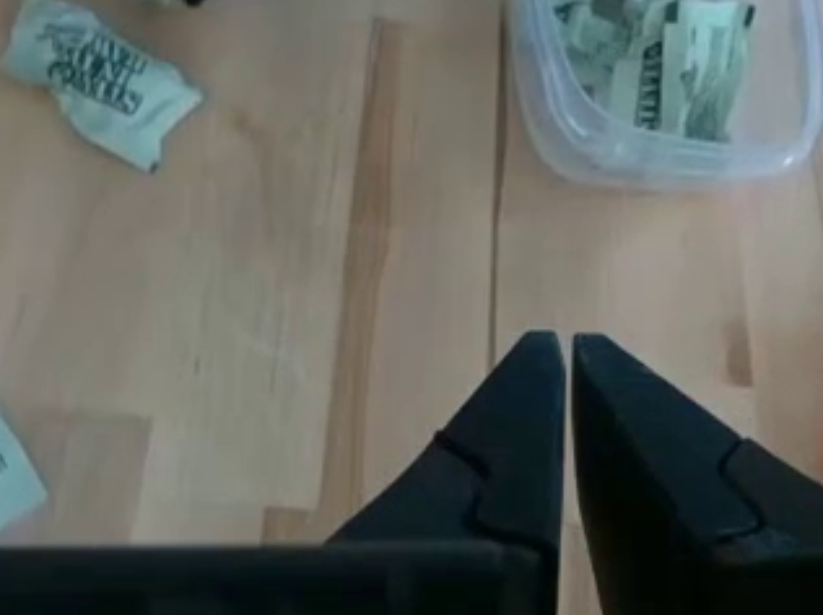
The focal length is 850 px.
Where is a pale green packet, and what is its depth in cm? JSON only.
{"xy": [125, 94], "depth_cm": 23.2}
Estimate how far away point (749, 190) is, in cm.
29.4
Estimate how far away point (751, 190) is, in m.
0.294
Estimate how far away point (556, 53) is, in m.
0.244
